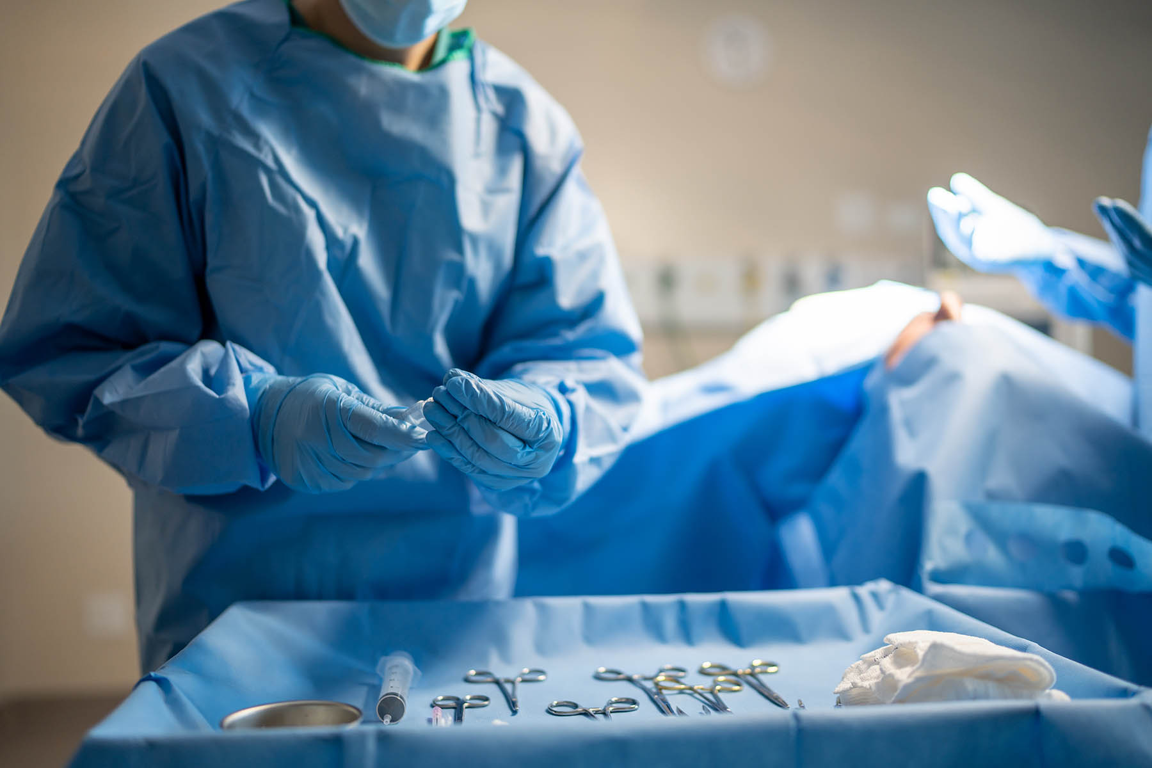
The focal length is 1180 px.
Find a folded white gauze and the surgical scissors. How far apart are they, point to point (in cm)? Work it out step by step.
Folded white gauze: at (944, 671), depth ≈ 89.9 cm
Surgical scissors: at (593, 710), depth ≈ 100.3 cm
Difference across the image ≈ 27.2 cm
Depth difference = 100.3 - 89.9 = 10.4 cm
Distance = sqrt(difference across the image^2 + depth difference^2) = sqrt(27.2^2 + 10.4^2) = 29.1 cm
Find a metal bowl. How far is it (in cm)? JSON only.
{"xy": [293, 715], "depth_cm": 97.8}
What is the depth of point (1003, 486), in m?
1.390
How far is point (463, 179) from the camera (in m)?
1.341
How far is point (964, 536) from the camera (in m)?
1.351
